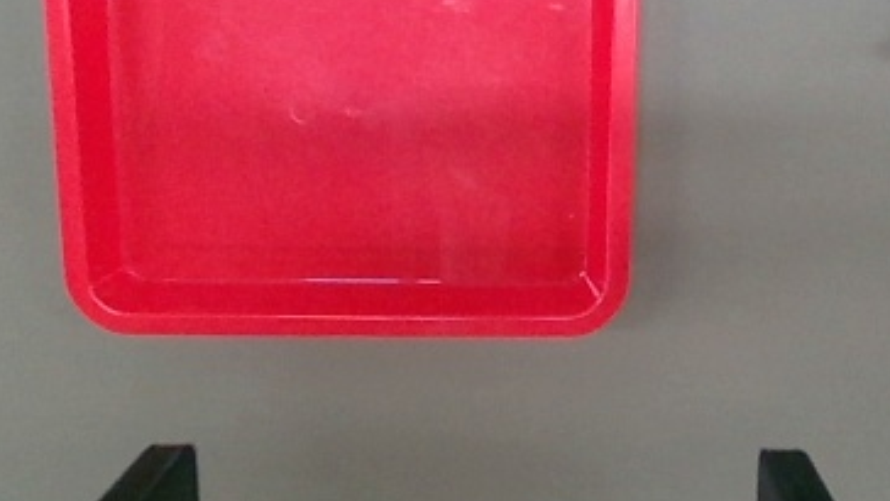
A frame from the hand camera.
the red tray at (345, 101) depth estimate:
22.3 inches
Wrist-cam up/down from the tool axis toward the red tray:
up
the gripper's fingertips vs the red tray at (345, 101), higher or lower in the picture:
lower
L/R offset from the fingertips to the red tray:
left 4.2 inches
